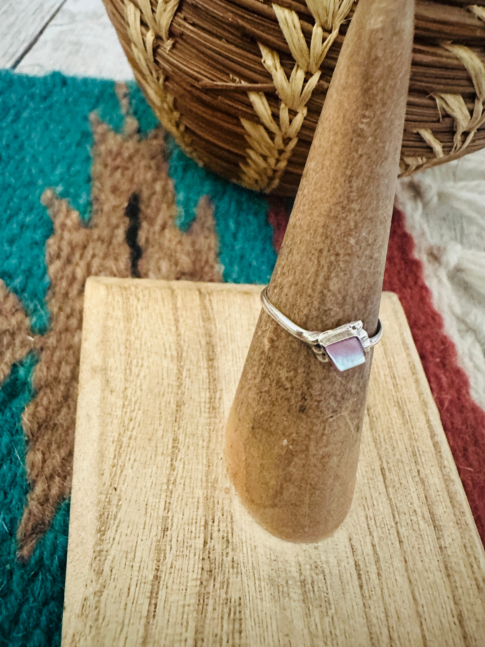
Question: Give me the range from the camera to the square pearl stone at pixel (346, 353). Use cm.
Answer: Estimated at 12.7 cm.

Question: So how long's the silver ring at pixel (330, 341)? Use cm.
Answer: I'd say 1.8 cm.

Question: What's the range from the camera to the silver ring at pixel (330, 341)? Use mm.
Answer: I'd say 127 mm.

